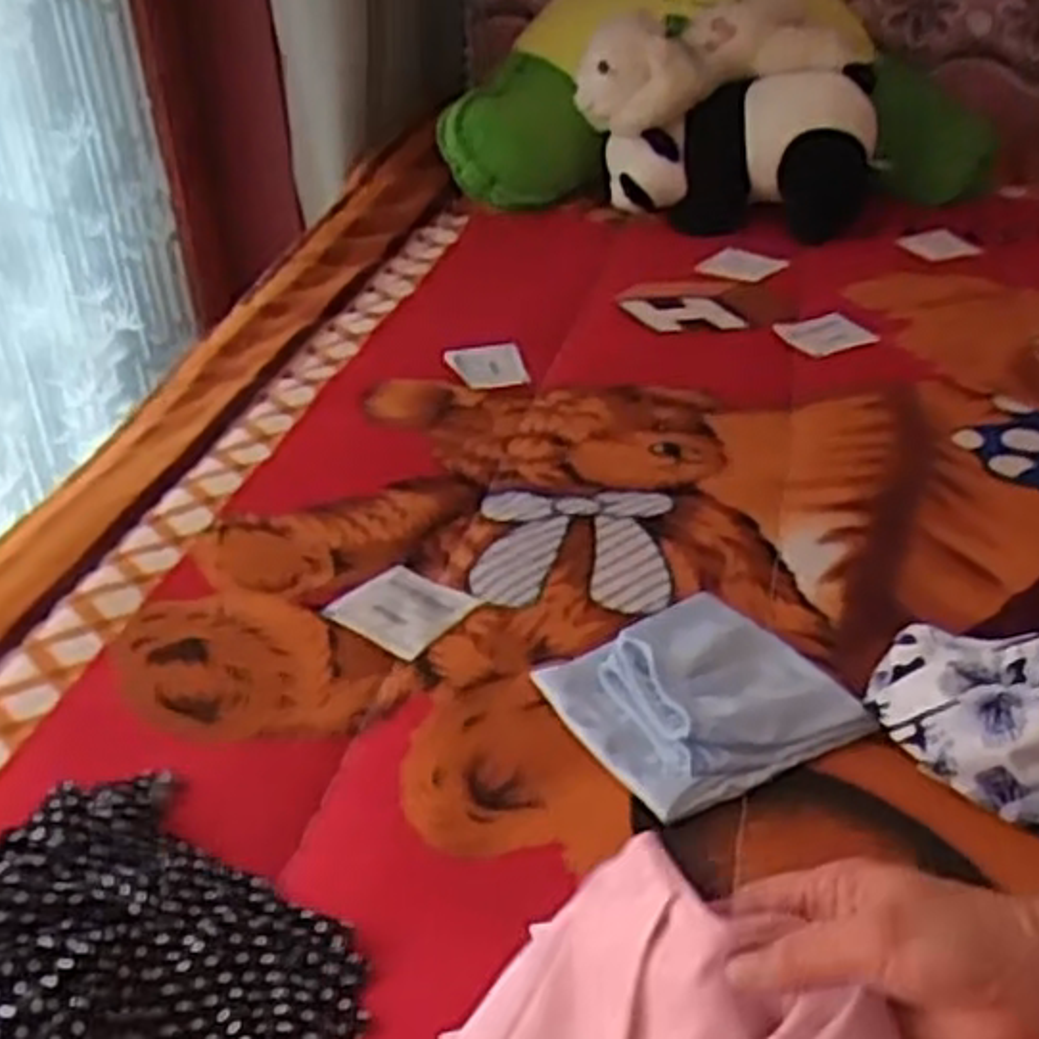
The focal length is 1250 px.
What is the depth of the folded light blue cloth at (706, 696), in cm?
75.5
